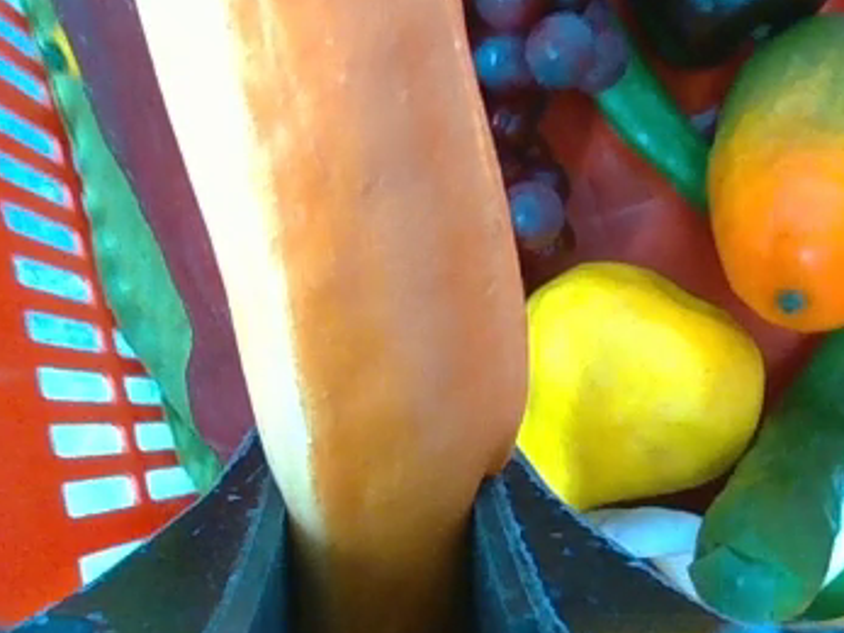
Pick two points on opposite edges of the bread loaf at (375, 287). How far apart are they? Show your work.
Real size ~ 2.9 cm
Endpoints: (231, 317), (517, 259)
Apparent size = sqrt((517 - 231)**2 + (317 - 259)**2) = 292 px
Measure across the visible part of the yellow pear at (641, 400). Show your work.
Real size ~ 6.5 cm
Endpoints: (633, 500), (653, 272)
Apparent size = sqrt((653 - 633)**2 + (500 - 272)**2) = 229 px
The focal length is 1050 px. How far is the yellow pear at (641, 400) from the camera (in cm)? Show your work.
Distance from the camera = focal length * real size / apparent size = 1050 * 6.5 / 229 = 29.8 cm
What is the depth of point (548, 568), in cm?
9.0
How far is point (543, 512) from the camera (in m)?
0.104
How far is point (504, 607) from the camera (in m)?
0.083
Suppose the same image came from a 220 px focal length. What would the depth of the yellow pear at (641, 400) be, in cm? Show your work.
Distance from the camera = focal length * real size / apparent size = 220 * 6.5 / 229 = 6.2 cm
